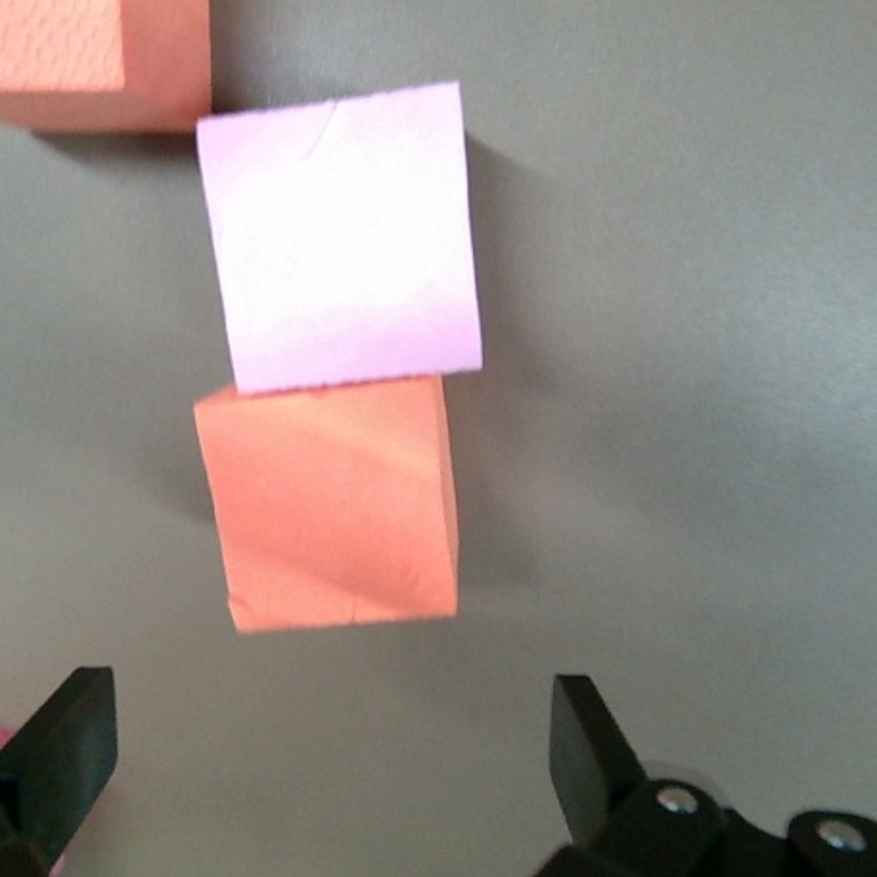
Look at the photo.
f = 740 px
Distance from the claw tips to the orange block near <330, 479> is estimated at 5 cm.
